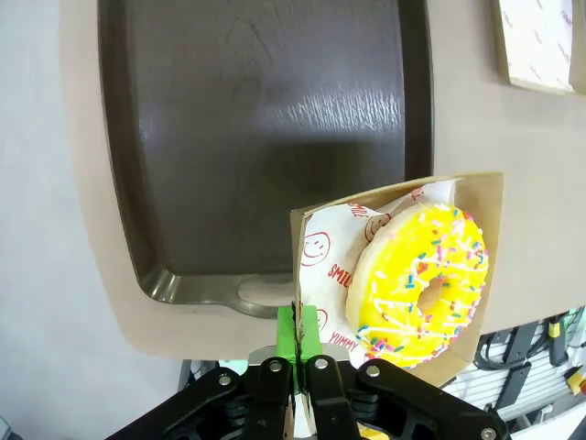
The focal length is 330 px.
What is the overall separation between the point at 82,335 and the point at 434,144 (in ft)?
6.413

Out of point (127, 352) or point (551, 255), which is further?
point (127, 352)

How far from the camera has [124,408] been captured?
1.764m

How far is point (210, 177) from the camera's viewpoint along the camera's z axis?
0.299m

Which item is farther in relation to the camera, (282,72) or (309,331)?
(282,72)

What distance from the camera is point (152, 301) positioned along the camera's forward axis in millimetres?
351

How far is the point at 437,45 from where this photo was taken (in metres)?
0.255

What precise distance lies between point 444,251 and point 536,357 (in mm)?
735

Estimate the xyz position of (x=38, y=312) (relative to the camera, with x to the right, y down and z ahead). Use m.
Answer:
(-1.492, 0.514, 1.496)

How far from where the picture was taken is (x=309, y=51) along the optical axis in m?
0.258

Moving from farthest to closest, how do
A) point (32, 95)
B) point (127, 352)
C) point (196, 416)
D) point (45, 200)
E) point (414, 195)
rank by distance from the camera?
1. point (127, 352)
2. point (45, 200)
3. point (32, 95)
4. point (414, 195)
5. point (196, 416)

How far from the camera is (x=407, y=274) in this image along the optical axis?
150 millimetres

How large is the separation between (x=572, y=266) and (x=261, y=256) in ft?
1.384

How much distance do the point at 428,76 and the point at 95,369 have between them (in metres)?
2.163

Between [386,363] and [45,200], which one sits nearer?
[386,363]

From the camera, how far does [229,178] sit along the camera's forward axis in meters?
0.299

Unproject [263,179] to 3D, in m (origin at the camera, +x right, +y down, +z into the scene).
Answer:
(-0.027, -0.041, 0.300)

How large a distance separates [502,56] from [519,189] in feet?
0.474

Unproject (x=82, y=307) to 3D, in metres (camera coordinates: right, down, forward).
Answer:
(-1.102, 0.435, 1.464)

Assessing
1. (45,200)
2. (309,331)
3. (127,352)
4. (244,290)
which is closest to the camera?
(309,331)

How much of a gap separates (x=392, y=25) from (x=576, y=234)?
1.156 feet

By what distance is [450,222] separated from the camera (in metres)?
0.155

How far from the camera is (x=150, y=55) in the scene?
0.843ft
